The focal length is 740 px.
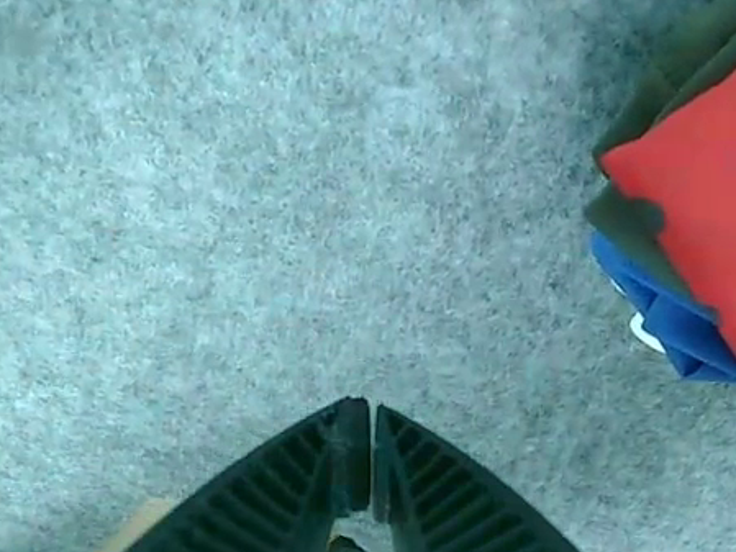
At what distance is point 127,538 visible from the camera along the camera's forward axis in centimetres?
26.7

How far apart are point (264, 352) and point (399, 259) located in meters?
0.052

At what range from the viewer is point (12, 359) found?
0.238 metres

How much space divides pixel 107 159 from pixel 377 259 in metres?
0.077

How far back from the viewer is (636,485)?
0.236 metres

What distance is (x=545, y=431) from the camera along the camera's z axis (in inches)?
9.07

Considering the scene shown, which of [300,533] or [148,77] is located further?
[148,77]

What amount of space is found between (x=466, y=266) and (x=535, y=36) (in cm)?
6.4

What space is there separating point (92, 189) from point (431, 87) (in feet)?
0.318

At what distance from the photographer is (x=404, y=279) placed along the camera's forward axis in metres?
0.212

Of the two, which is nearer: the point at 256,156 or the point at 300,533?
the point at 300,533

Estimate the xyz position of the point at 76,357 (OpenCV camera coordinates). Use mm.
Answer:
(-90, 25, 235)

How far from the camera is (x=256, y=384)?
0.763 feet

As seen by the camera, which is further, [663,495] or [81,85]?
[663,495]

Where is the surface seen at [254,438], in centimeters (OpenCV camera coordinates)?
(-3.7, 5.3, 24.1)

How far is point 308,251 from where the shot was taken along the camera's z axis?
0.694 feet

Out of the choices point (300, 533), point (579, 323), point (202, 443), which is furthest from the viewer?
point (202, 443)

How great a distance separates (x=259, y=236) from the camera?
0.211 metres

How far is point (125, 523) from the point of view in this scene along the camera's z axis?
0.866 ft

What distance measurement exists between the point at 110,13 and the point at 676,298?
6.00 inches

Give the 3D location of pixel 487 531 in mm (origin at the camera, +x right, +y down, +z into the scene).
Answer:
(16, 34, 97)

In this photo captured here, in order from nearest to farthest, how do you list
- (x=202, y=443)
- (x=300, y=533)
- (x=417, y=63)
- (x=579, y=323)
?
(x=300, y=533) → (x=417, y=63) → (x=579, y=323) → (x=202, y=443)

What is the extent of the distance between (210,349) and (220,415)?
0.080ft
